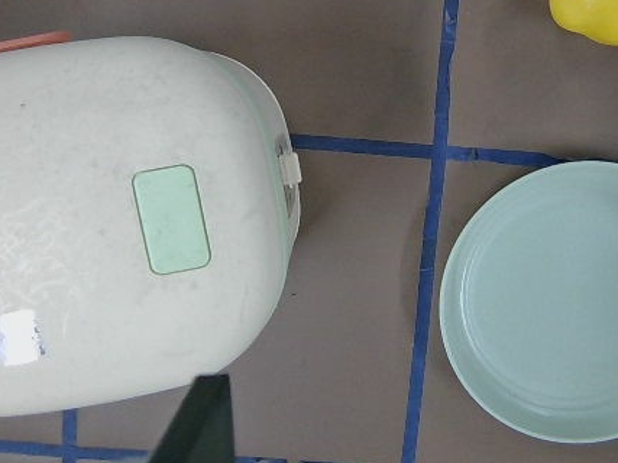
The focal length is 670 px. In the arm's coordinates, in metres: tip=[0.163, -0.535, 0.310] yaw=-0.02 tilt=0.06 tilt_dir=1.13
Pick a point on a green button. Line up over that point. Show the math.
Green button: pixel (168, 203)
Where the gripper would land: (391, 205)
Error right in the picture ≈ -0.100 m
Error up in the picture ≈ 0.029 m
Picture right, in the arm's axes = (cos(yaw), sin(yaw)) = (cos(-0.02), sin(-0.02)) = (1.000, -0.020)
Picture up, in the arm's axes = (-sin(yaw), cos(yaw)) = (0.020, 1.000)
Move = error right · picture right + error up · picture up = -0.100 · (1.000, -0.020) + 0.029 · (0.020, 1.000) = (-0.099, 0.031) m
Goal = tip + move = (0.163, -0.535) + (-0.099, 0.031) = (0.064, -0.504) m
Length of the move = √((-0.099)² + 0.031²) = 0.104 m
Already lined up (within 0.02 m)? 0.104 ≥ 0.02, so no
